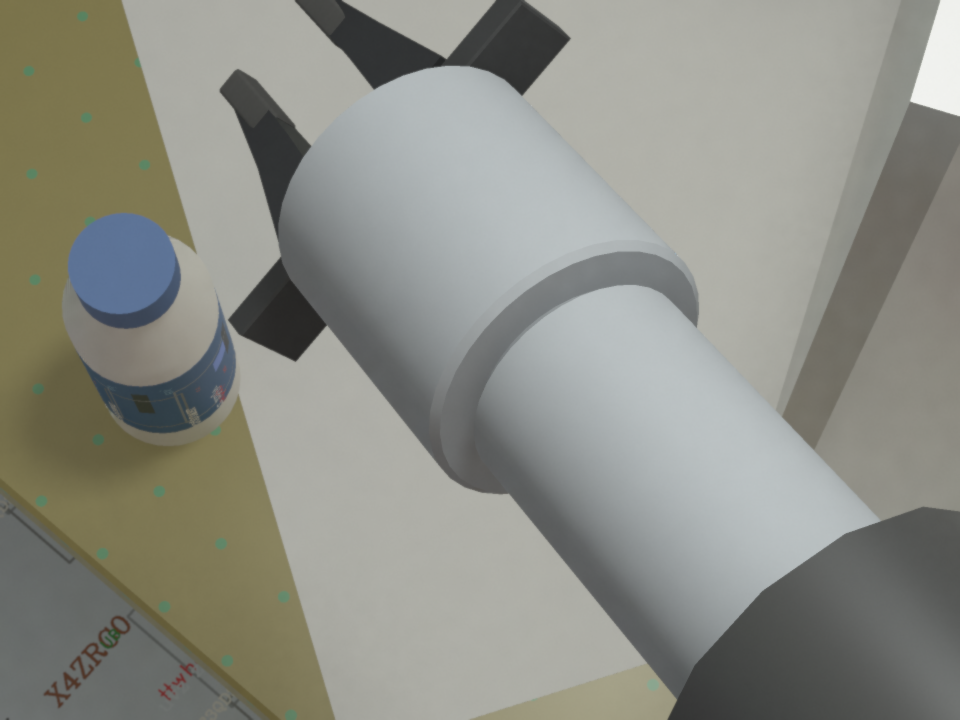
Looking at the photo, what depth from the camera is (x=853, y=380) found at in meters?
0.759

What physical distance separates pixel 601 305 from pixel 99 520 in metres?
0.374

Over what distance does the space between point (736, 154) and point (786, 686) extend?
459mm

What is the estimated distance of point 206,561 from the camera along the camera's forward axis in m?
0.755

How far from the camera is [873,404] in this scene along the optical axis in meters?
0.757

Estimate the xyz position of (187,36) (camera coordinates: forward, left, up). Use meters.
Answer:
(0.810, 0.099, 0.109)

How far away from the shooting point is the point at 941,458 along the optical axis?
75.1cm

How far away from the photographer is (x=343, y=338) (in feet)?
1.484

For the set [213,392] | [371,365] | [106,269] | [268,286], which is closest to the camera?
[371,365]

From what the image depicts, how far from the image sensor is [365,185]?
441 mm

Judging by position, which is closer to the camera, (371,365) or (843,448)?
(371,365)

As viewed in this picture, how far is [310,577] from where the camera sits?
753 mm

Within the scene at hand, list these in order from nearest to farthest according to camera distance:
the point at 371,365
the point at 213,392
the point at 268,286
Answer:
the point at 371,365 → the point at 268,286 → the point at 213,392

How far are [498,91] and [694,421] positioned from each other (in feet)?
0.301

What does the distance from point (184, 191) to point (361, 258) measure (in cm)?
36.5

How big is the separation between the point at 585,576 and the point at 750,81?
0.424 m

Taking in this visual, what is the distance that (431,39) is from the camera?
2.656 feet

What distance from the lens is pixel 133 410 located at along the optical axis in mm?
731

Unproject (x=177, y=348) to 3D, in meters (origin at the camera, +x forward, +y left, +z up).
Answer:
(0.692, 0.087, 0.003)

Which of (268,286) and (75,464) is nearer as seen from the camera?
(268,286)

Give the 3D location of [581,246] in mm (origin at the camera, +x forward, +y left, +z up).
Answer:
(419, -18, 20)

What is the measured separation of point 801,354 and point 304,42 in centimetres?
22.9
